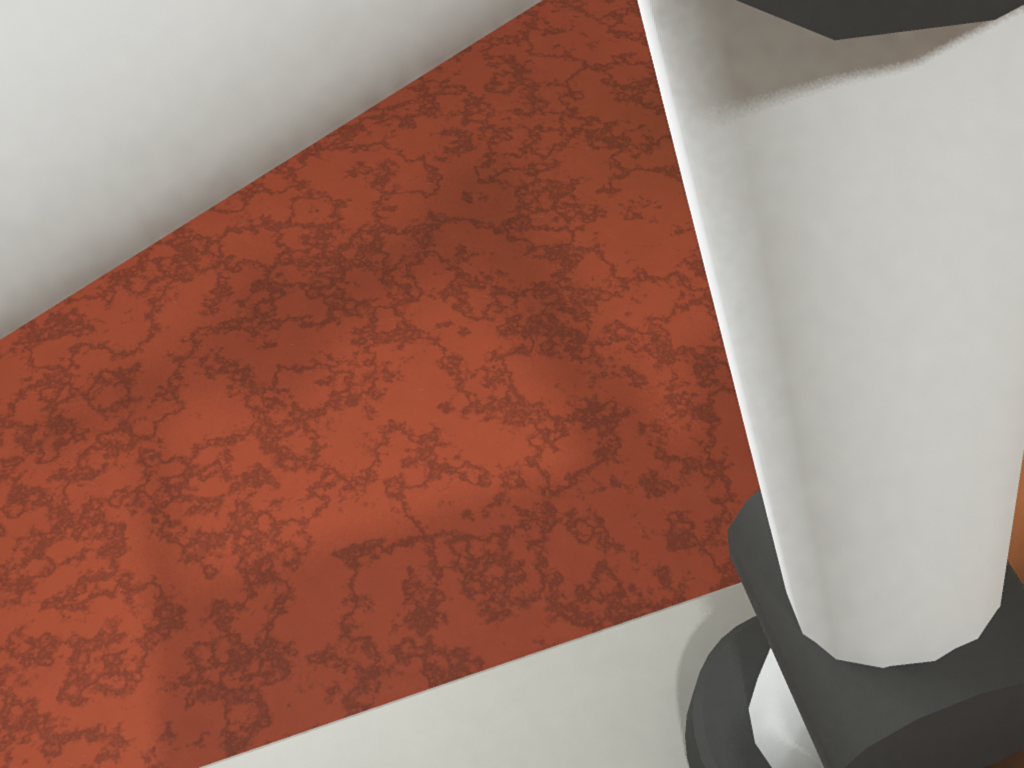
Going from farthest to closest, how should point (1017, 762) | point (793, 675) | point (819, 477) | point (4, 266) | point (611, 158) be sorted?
point (611, 158)
point (1017, 762)
point (793, 675)
point (819, 477)
point (4, 266)

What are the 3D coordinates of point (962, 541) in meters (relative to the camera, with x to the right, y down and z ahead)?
(0.119, 0.042, 0.265)

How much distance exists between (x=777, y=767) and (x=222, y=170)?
0.388 meters

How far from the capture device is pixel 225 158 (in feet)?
0.479

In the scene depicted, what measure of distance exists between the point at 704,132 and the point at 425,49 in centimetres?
5.5

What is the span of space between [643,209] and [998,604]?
1.456 meters

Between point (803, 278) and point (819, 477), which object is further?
point (819, 477)

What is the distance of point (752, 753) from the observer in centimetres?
45.1

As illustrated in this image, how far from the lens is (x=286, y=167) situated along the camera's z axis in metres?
1.816

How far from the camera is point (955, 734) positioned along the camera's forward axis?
341 millimetres

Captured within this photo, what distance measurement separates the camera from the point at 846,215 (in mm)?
167

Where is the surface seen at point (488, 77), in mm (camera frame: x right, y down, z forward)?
(-47, -613, 2008)

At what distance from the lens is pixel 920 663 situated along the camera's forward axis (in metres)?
0.326

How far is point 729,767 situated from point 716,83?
14.45 inches

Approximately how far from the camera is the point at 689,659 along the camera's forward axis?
518 millimetres

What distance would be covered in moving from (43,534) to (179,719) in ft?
1.108

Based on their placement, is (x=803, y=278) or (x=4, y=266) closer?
(x=4, y=266)

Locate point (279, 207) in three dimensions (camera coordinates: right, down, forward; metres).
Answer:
(-0.403, -0.306, 1.741)

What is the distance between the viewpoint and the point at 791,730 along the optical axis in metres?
0.415

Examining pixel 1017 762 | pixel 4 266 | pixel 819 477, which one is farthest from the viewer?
pixel 1017 762

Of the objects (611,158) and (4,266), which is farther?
(611,158)

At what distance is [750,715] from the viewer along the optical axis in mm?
461

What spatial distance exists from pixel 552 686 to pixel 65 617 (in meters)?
0.923
